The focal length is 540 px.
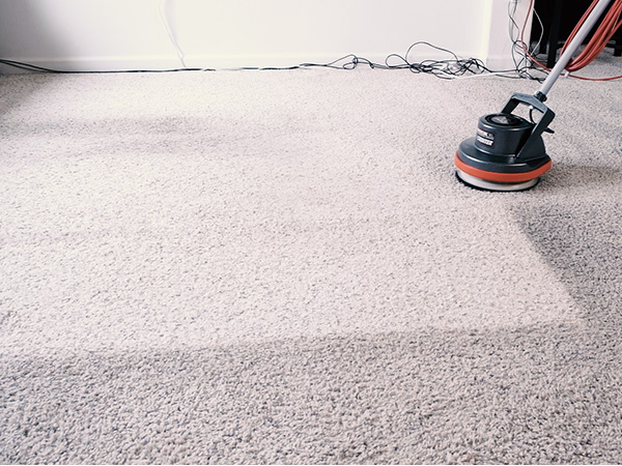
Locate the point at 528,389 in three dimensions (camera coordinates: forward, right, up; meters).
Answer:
(0.76, 0.30, -0.22)

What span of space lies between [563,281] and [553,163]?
618mm

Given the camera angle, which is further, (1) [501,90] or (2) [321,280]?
(1) [501,90]

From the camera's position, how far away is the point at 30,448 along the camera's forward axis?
691 millimetres

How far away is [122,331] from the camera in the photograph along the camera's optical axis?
0.88m

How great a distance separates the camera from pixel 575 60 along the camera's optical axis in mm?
2143

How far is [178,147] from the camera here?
1.65m

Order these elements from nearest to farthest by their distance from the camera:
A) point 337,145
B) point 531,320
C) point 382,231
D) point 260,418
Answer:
point 260,418 → point 531,320 → point 382,231 → point 337,145

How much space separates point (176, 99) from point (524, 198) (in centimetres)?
141

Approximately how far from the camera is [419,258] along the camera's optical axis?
1.06 m

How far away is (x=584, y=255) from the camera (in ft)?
3.48

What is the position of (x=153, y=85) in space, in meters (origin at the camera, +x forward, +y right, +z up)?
(2.36, -0.68, 0.64)

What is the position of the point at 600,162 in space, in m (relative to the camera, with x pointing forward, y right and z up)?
(1.49, 0.79, 0.19)

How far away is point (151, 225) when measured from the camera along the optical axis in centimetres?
121

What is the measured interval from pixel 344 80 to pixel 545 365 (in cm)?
182

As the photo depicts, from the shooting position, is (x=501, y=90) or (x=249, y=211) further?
(x=501, y=90)

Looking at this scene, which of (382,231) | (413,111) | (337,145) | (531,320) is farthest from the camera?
(413,111)

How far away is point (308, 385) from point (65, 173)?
104 centimetres

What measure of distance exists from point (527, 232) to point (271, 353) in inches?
24.9

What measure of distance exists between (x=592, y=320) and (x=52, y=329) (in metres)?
0.88

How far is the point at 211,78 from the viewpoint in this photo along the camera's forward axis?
8.07 ft

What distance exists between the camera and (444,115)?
1895 millimetres

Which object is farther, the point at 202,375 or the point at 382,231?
the point at 382,231
